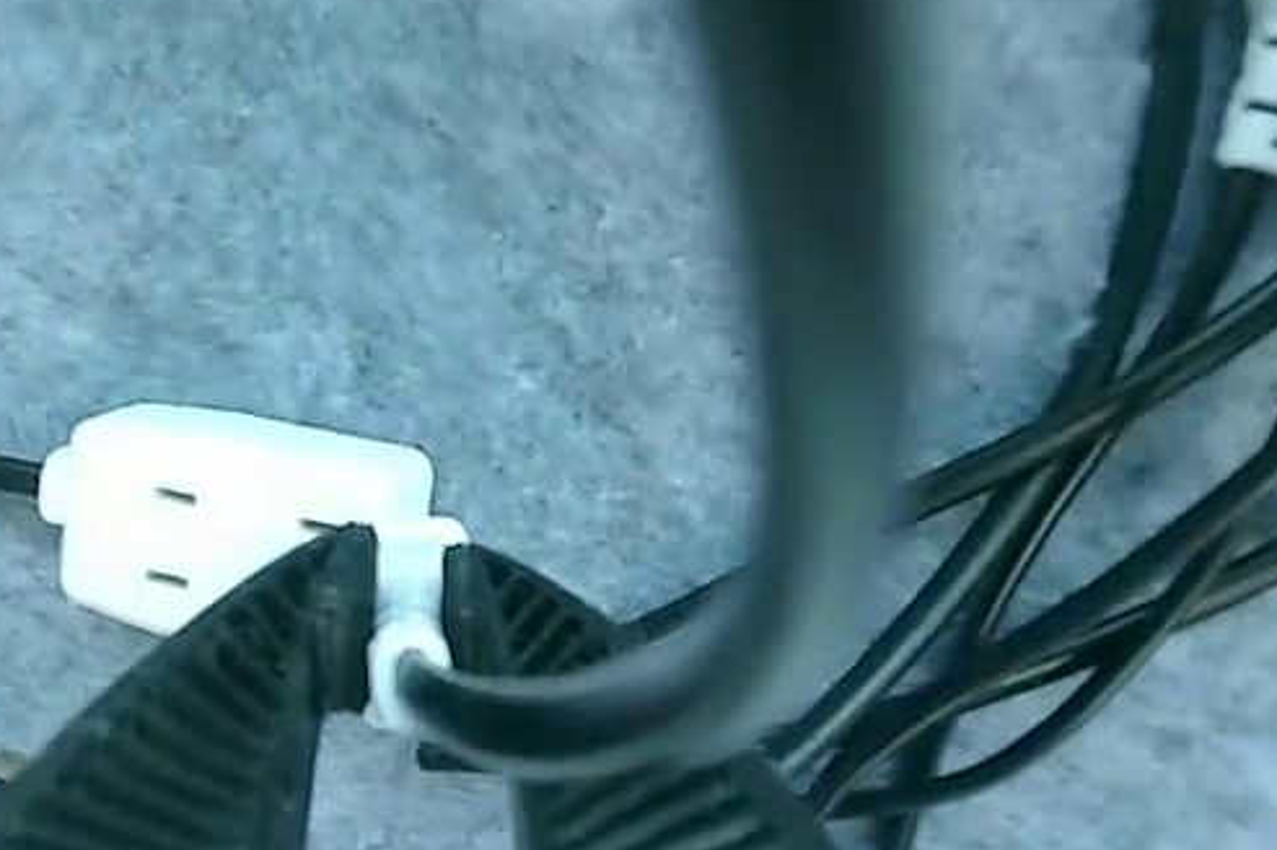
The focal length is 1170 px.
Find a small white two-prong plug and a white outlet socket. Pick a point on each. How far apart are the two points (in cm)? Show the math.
Small white two-prong plug: at (405, 646), depth ≈ 11.8 cm
White outlet socket: at (231, 498), depth ≈ 16.0 cm
Difference in the image plane ≈ 2.8 cm
Depth difference = 16.0 − 11.8 = 4.2 cm
Distance = √(difference in the image plane² + depth difference²) = √(2.8² + 4.2²) = 5.0 cm
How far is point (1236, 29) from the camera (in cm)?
13.7
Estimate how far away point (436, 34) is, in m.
0.159
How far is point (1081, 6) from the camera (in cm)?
14.2
